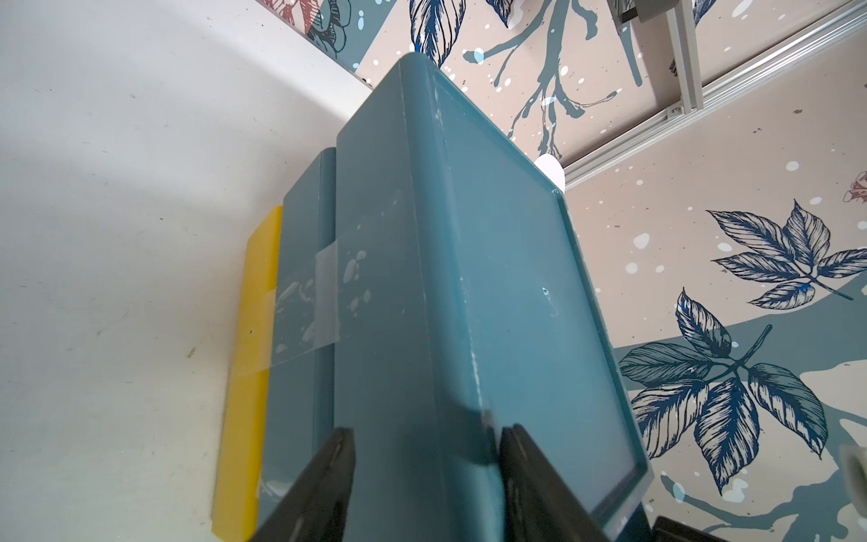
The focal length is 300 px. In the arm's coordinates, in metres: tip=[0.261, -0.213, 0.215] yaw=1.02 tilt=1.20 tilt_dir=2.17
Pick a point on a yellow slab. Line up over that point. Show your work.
Yellow slab: at (236, 501)
Going straight down, the gripper lands at: (428, 436)
Error right in the picture ≈ 0.004 m
Error up in the picture ≈ -0.025 m
Picture right, in the arm's axes = (cos(yaw), sin(yaw)) = (cos(1.02), sin(1.02)) = (0.523, 0.852)
Picture up, in the arm's axes = (-sin(yaw), cos(yaw)) = (-0.852, 0.523)
Move = error right · picture right + error up · picture up = 0.004 · (0.523, 0.852) + (-0.025) · (-0.852, 0.523) = (0.023, -0.010) m
Goal = tip + move = (0.261, -0.213) + (0.023, -0.010) = (0.284, -0.223) m
Length of the move = √(0.023² + (-0.010)²) = 0.025 m
Lined up already (within 0.02 m)? 0.025 ≥ 0.02, so no
